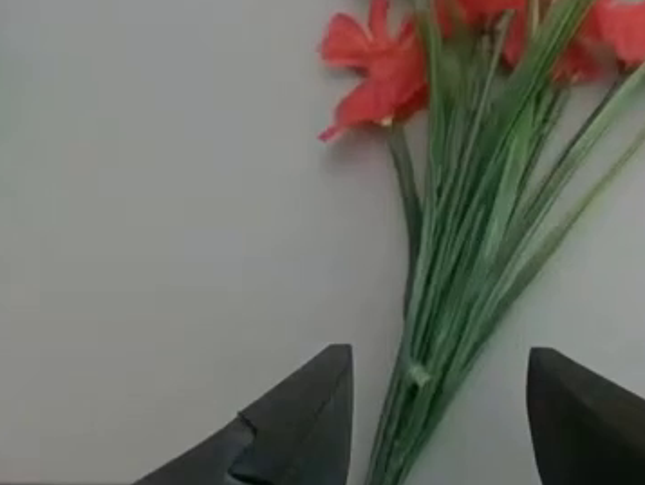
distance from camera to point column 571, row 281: 16.1 cm
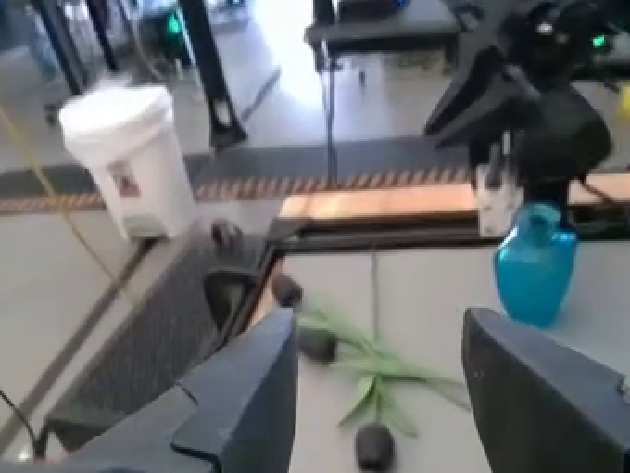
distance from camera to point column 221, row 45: 508.2 cm
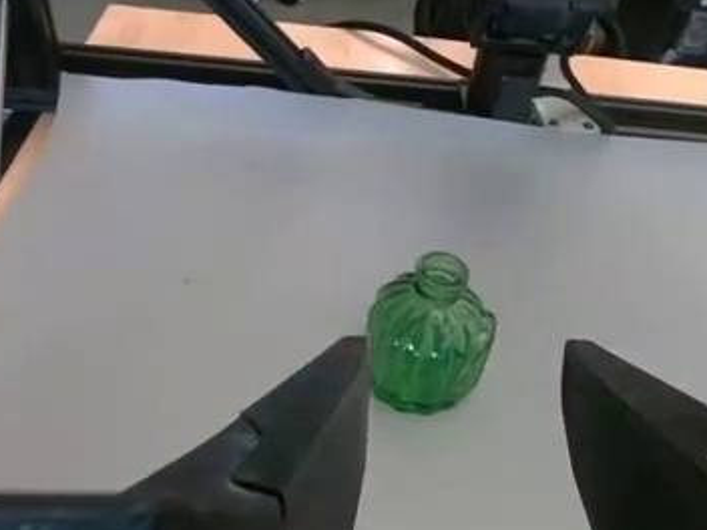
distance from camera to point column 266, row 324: 37.8 cm
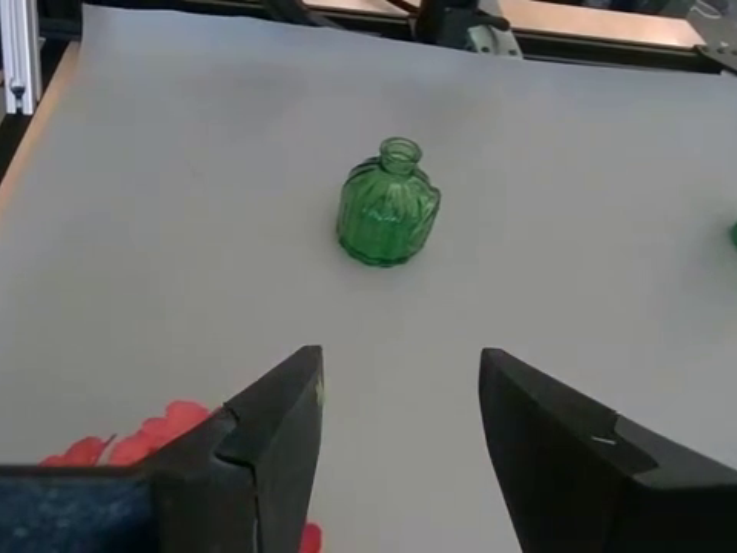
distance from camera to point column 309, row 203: 37.4 cm
